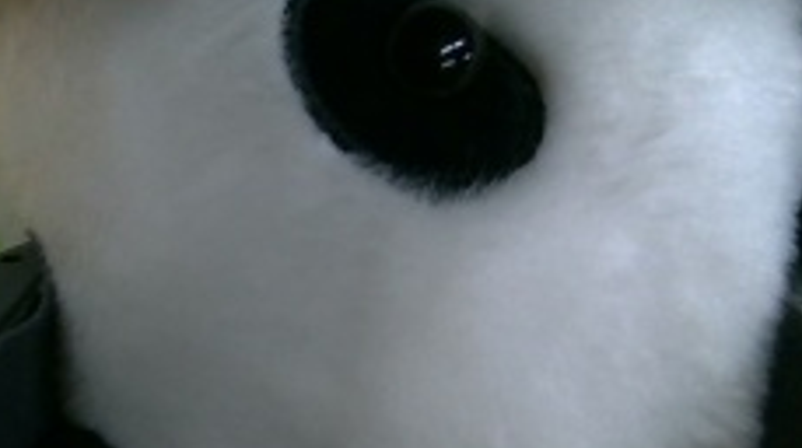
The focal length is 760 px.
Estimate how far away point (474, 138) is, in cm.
7.2
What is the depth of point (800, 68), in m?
0.069
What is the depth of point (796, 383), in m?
0.071
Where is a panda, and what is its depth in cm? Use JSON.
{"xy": [239, 40], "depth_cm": 8.7}
